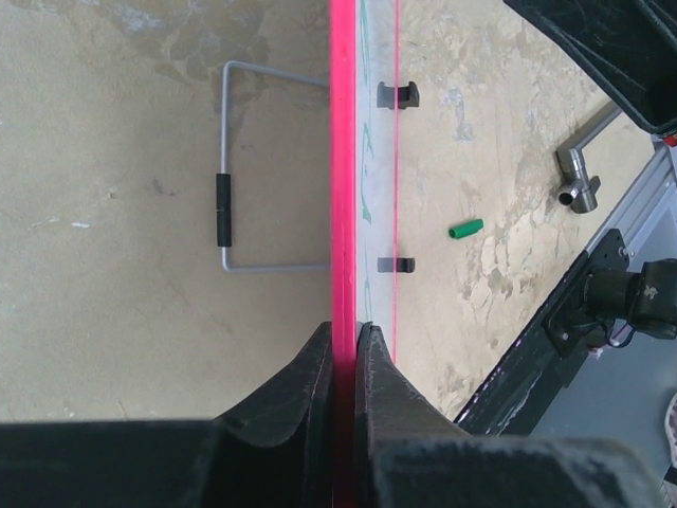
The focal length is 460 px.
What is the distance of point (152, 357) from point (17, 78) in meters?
0.190

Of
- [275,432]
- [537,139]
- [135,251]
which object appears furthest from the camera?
[537,139]

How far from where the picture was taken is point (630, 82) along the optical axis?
151mm

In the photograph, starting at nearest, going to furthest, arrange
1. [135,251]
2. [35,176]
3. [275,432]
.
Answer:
[275,432]
[35,176]
[135,251]

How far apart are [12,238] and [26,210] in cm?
1.9

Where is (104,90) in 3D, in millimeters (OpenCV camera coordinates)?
(-148, -104, 301)

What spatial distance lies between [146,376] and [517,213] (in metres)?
0.415

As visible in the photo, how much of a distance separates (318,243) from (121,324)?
0.519ft

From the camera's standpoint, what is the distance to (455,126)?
0.456 m

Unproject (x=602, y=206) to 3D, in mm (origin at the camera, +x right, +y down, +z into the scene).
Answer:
(371, -66, 607)

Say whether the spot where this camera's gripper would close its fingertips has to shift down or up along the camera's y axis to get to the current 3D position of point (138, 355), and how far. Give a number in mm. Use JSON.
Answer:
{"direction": "down", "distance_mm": 44}

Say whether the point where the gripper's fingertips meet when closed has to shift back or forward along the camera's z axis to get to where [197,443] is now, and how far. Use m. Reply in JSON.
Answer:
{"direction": "back", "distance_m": 0.114}

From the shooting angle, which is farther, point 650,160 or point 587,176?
point 650,160

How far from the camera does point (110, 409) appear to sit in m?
0.316

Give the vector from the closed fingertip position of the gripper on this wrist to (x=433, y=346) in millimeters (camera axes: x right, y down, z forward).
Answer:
(95, 70, 316)

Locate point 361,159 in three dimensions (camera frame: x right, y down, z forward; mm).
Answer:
(6, -25, 119)

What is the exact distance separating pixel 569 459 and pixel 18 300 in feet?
1.085

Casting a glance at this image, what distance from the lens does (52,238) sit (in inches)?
11.54

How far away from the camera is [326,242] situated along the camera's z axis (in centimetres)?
39.0

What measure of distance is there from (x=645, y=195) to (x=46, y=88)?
0.750m

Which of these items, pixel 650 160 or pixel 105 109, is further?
pixel 650 160

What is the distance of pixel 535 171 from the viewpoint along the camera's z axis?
0.528 meters

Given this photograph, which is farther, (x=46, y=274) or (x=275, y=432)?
(x=46, y=274)

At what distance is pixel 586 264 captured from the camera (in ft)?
1.923

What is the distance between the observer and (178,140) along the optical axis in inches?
12.79

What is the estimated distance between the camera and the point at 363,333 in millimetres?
127

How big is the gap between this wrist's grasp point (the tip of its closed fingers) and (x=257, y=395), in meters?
0.063
